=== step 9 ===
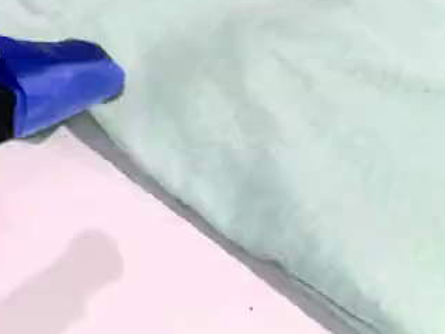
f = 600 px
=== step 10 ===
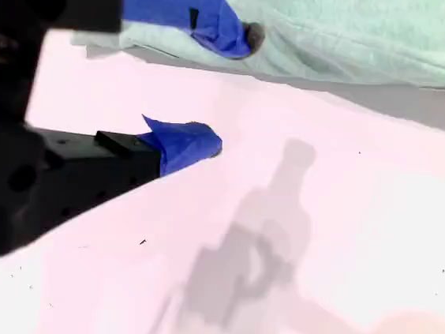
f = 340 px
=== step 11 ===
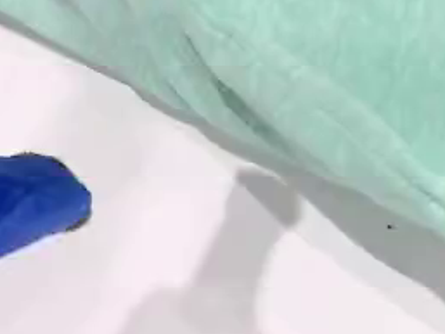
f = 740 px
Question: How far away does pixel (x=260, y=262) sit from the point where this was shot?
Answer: 14.9 cm

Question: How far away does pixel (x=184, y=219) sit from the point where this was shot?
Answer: 15.8 cm

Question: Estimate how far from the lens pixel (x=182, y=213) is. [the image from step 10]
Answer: 18.1 cm

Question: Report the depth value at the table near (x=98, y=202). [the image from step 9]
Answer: 15.4 cm

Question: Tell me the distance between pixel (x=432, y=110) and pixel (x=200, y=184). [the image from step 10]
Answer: 10.9 cm

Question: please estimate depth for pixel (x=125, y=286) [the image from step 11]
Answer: 16.1 cm

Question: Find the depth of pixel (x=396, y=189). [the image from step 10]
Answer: 11.9 cm

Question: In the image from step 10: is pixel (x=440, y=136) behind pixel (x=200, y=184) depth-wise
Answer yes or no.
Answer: no

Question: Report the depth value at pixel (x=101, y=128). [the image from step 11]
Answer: 17.6 cm

